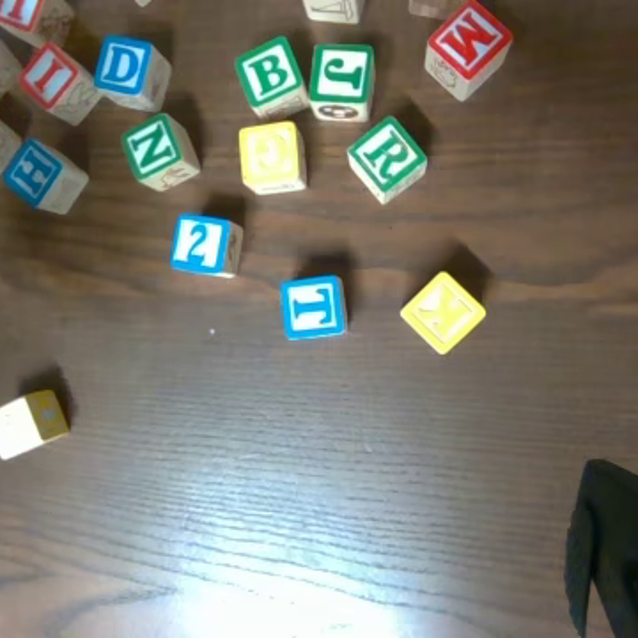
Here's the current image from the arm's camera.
Suppose someone pokes the yellow cube at x=443, y=312 so it slides left in the picture; does it go away from the centre or toward the centre of the frame?
A. away from the centre
B. toward the centre
B
Would a rightward swipe starting at the yellow cube at x=443, y=312, as seen by the camera, head toward the wooden block at x=156, y=142?
A. no
B. yes
A
If the camera were level and pointing due south, would the wooden block at x=156, y=142 be toward the west or east?
A. west
B. east
B
Turn the image a quarter turn counterclockwise. Which of the yellow cube at x=443, y=312 or the wooden block at x=156, y=142 would then be further right?
A. the wooden block
B. the yellow cube
B
